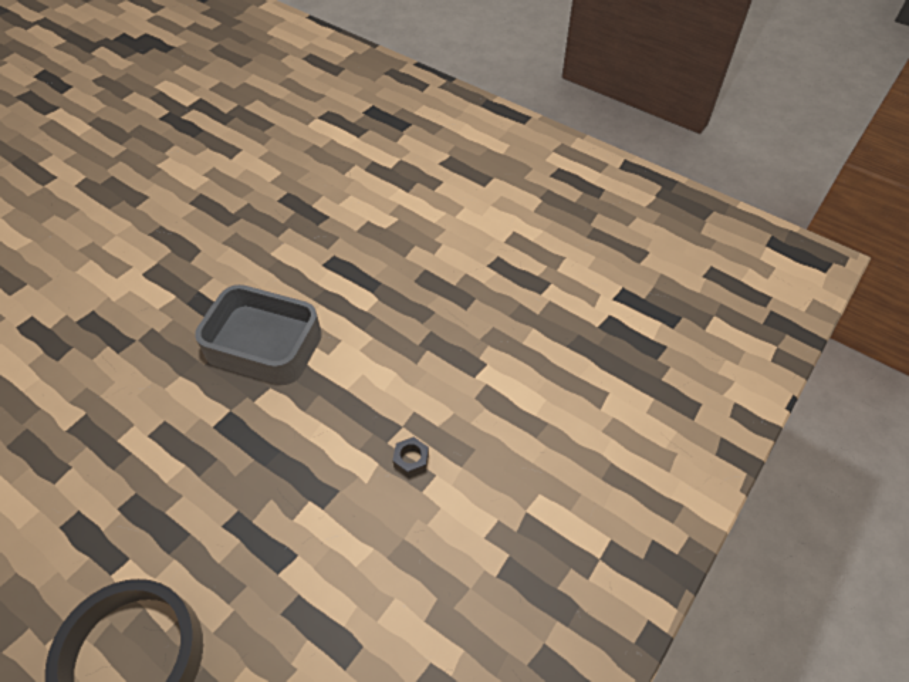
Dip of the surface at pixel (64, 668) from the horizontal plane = 89 degrees
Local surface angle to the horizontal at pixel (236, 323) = 1 degree
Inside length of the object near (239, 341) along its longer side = 8 centimetres
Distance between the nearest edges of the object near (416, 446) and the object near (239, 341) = 11 centimetres
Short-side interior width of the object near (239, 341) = 6 centimetres
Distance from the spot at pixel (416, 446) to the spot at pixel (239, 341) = 19 centimetres
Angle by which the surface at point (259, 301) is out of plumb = 2 degrees
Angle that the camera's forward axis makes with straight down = 35 degrees
